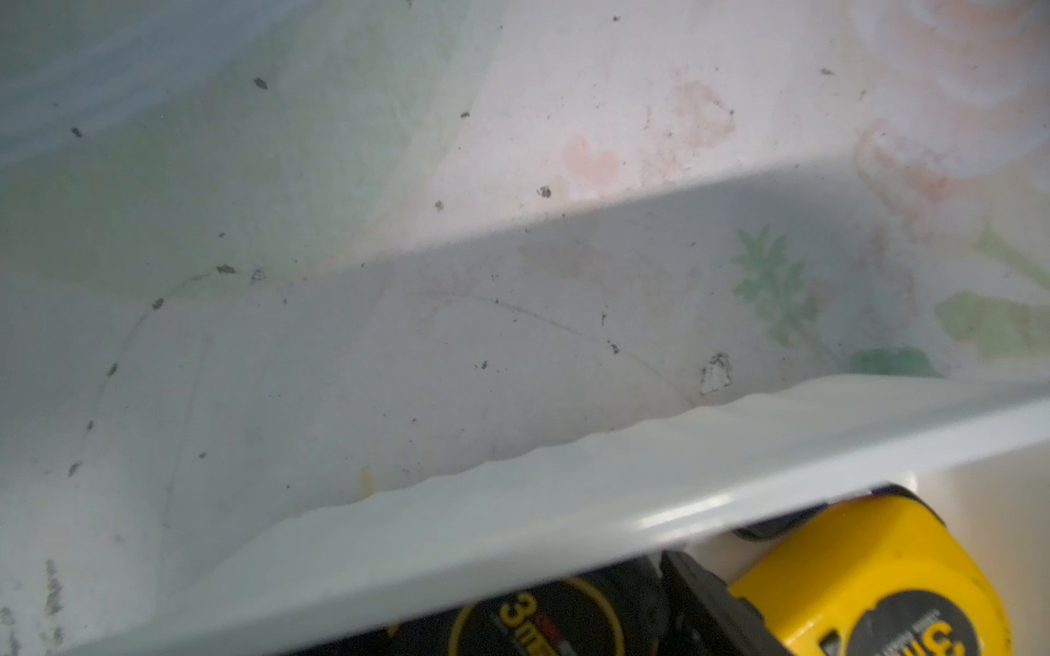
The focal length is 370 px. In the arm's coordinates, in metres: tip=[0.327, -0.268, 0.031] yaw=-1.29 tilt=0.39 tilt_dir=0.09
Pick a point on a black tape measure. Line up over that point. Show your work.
Black tape measure: pixel (539, 621)
Where the gripper would land: (512, 560)
Offset right in the picture ≈ 0.005 m
Offset up in the picture ≈ -0.002 m
Picture right, in the arm's axes = (cos(yaw), sin(yaw)) = (cos(-1.29), sin(-1.29)) = (0.277, -0.961)
Picture up, in the arm's axes = (-sin(yaw), cos(yaw)) = (0.961, 0.277)
Move = offset right * picture right + offset up * picture up = 0.005 * (0.277, -0.961) + (-0.002) * (0.961, 0.277) = (-0.001, -0.005) m
New position = tip + move = (0.327, -0.268) + (-0.001, -0.005) = (0.326, -0.273) m
Distance to move = sqrt((-0.001)^2 + (-0.005)^2) = 0.005 m
Lined up before the move (within 0.02 m)? 0.005 < 0.02, so yes
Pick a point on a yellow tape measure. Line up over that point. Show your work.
Yellow tape measure: pixel (910, 579)
Where the gripper would land: (512, 560)
Offset right in the picture ≈ 0.102 m
Offset up in the picture ≈ -0.004 m
Picture right, in the arm's axes = (cos(yaw), sin(yaw)) = (cos(-1.29), sin(-1.29)) = (0.277, -0.961)
Picture up, in the arm's axes = (-sin(yaw), cos(yaw)) = (0.961, 0.277)
Move = offset right * picture right + offset up * picture up = 0.102 * (0.277, -0.961) + (-0.004) * (0.961, 0.277) = (0.024, -0.099) m
New position = tip + move = (0.327, -0.268) + (0.024, -0.099) = (0.351, -0.367) m
Distance to move = sqrt(0.024^2 + (-0.099)^2) = 0.102 m
Lined up before the move (within 0.02 m)? 0.102 >= 0.02, so no
